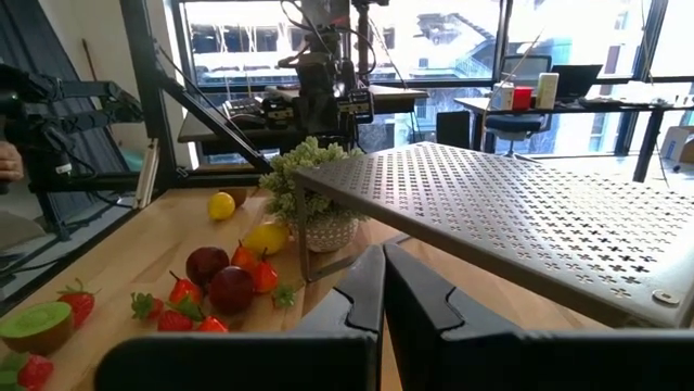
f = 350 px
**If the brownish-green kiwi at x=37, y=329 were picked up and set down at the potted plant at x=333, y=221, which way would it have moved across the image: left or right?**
right

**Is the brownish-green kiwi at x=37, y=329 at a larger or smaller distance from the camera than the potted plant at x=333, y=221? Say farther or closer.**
closer

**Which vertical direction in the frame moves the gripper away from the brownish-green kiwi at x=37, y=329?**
up

